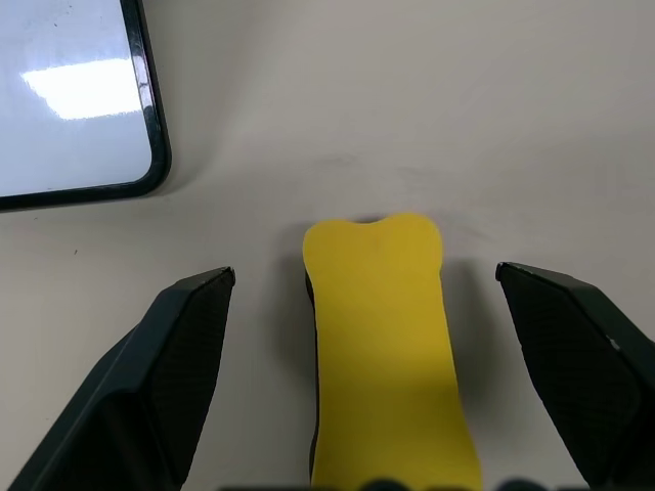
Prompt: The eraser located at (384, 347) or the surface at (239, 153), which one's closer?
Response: eraser located at (384, 347)

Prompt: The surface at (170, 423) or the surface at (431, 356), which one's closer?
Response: surface at (170, 423)

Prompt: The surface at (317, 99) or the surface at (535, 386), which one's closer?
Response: surface at (535, 386)

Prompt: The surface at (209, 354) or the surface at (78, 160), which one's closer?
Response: surface at (209, 354)

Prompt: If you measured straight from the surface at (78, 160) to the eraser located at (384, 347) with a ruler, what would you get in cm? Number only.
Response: 9.6

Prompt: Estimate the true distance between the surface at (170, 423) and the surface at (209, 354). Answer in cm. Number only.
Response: 1.9

